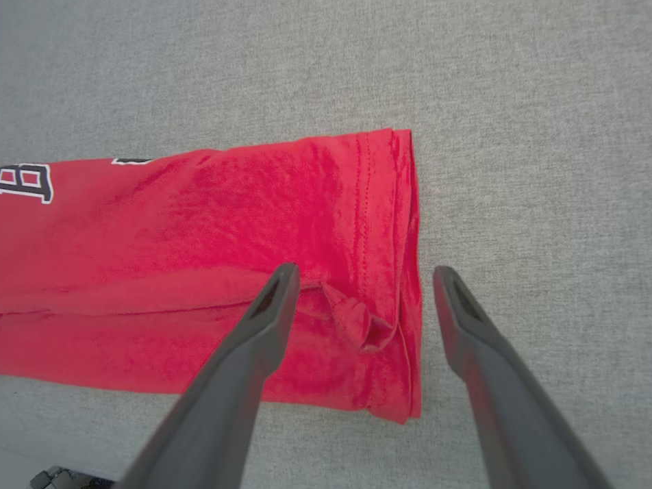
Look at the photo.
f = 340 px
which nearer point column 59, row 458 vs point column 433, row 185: point column 433, row 185
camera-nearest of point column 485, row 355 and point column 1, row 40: point column 485, row 355
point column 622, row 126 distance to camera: 14.3 centimetres
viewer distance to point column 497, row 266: 15.0 centimetres
